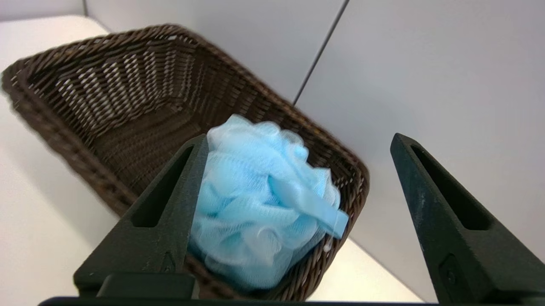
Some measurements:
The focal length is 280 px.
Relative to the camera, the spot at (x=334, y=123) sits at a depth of 0.289 meters.
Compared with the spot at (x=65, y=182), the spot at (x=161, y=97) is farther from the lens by 0.085 meters.
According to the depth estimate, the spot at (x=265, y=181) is 0.196 meters from the camera.
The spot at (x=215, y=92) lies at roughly 0.339 meters from the camera.
